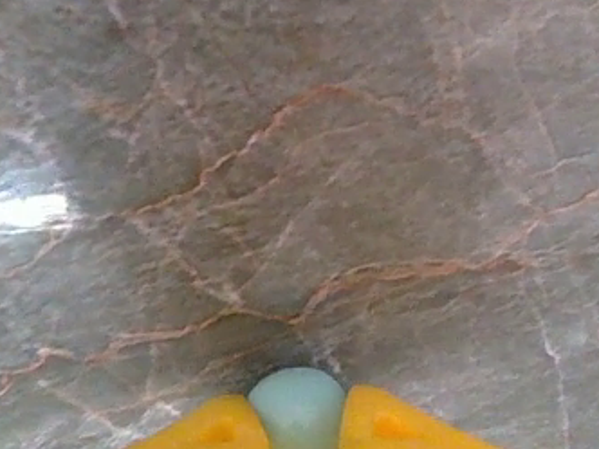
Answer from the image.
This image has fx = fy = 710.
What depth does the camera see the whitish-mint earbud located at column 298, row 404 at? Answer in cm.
The depth is 9 centimeters.
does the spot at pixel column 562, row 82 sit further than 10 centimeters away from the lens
no
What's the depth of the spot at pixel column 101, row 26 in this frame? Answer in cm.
Maybe 7 centimeters.
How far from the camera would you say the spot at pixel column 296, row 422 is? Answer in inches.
4 inches.
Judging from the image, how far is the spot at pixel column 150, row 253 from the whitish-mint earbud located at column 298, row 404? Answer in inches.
Roughly 1 inch in a straight line.
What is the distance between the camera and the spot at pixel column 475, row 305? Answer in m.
The spot at pixel column 475, row 305 sits about 0.10 meters away.
